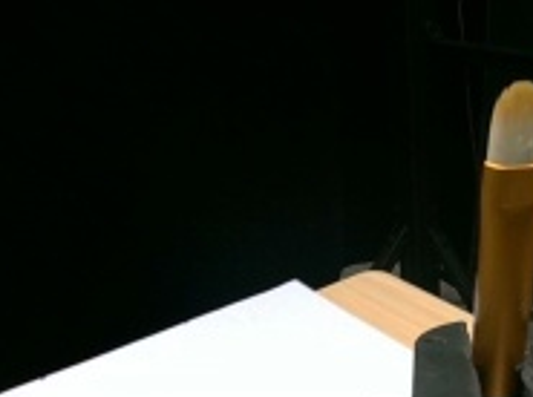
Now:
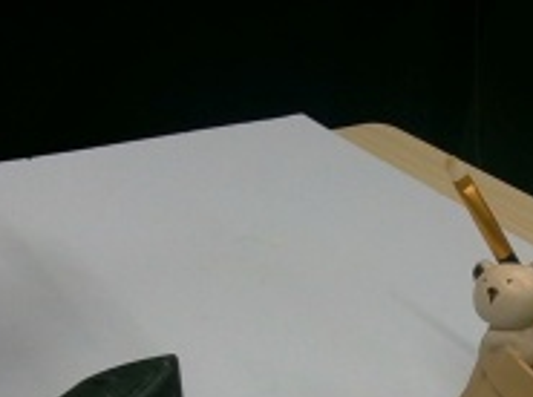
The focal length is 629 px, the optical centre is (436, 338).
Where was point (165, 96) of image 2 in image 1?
[184, 237]
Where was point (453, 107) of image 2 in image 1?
[460, 200]
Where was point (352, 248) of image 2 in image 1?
out of view
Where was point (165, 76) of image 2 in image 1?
[182, 220]
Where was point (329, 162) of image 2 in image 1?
[319, 336]
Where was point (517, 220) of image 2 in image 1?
hidden
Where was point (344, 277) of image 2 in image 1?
out of view
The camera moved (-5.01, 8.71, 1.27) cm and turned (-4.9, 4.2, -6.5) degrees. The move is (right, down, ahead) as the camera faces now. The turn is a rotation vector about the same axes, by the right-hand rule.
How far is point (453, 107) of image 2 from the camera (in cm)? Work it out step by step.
In image 1: (460, 200)
Lens distortion: small
With the camera's turn undone = (460, 200) rotated by (4.9, -4.2, 6.5) degrees = (433, 144)
Disparity in y = 144 − 107 = 37 px
Pixels from centre = 144 − 338 = -194 px
Depth = (focal length × move down − pixels from centre × move ahead) / disparity = (629 × 8.71 − (-194) × 1.27) / 37 = (5478.59 − (-246.38)) / 37 = 5724.97 / 37 = 154.7 cm
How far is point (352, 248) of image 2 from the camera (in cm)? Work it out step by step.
In image 1: out of view, so can't triangulate
Depth by eye ≈ 42.6 cm
